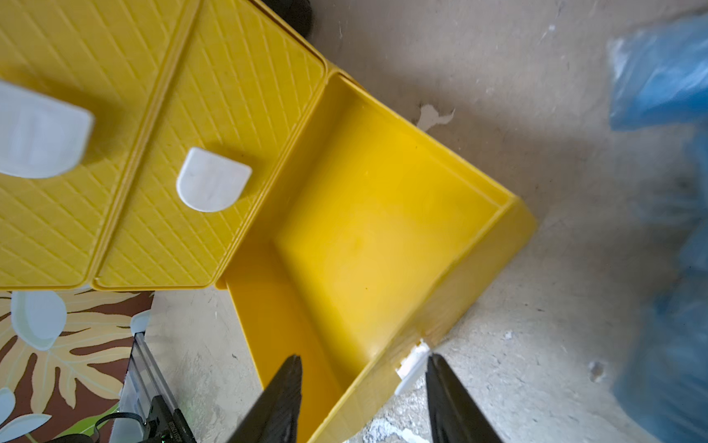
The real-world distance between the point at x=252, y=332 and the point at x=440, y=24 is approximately 0.269 metres.
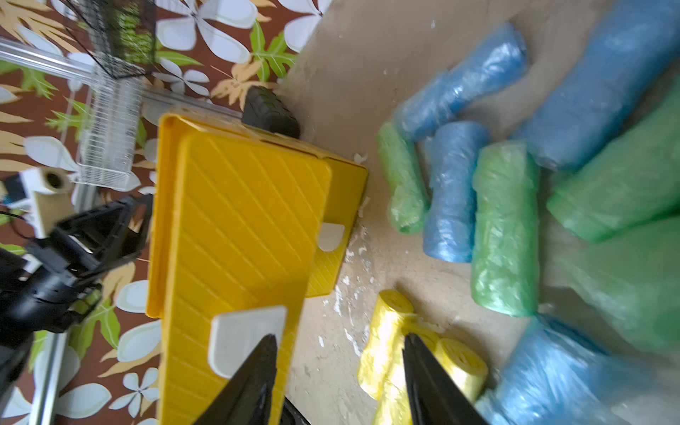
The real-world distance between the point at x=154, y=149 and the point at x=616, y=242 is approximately 0.934 metres.
